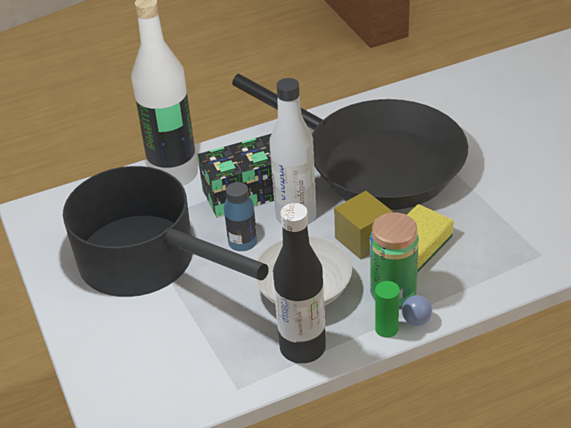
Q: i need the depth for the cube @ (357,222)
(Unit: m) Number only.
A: 1.41
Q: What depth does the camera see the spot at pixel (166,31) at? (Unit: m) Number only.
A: 3.60
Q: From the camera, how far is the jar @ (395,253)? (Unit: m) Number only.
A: 1.30
